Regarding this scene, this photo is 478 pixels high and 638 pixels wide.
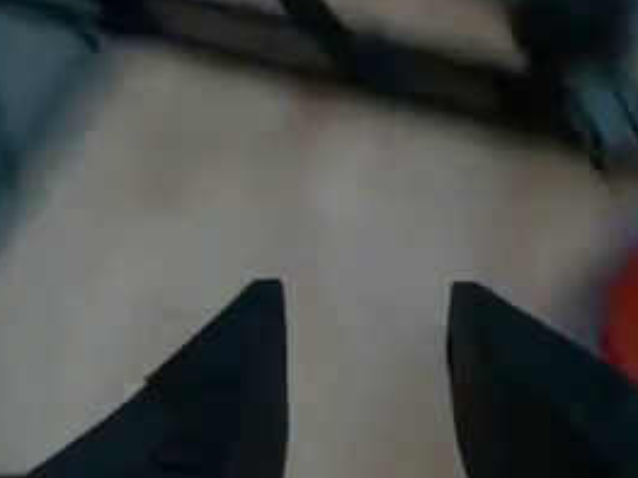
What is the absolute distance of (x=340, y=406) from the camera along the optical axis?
1.686 ft

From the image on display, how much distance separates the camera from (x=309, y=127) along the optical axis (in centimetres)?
63.9

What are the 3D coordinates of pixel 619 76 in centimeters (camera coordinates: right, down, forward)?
(26.1, -14.2, 69.0)

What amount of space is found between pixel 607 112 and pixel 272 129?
27.7cm

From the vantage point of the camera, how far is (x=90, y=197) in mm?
579

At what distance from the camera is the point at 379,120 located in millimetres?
650

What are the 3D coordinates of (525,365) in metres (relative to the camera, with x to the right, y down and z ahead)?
(0.020, 0.012, 0.081)

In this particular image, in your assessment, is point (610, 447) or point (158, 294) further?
point (158, 294)

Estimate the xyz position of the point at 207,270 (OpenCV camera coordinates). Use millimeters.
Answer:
(-78, 22, 556)

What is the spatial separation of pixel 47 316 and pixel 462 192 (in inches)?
12.50

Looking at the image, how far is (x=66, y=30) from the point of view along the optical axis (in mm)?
671

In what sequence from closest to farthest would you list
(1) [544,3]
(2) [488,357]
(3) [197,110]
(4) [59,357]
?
(2) [488,357], (4) [59,357], (1) [544,3], (3) [197,110]

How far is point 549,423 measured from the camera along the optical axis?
0.073 m

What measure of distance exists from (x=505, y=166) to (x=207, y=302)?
0.866 ft

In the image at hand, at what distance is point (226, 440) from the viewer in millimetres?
66

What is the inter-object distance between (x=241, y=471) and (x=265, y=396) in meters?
0.011

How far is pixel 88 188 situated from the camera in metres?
0.583

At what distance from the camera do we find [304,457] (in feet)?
1.620

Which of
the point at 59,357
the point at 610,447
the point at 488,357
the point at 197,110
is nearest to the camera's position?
the point at 610,447

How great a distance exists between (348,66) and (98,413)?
34.1 cm

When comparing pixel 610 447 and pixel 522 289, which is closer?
pixel 610 447

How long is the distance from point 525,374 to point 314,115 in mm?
579

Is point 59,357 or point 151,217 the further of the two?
point 151,217
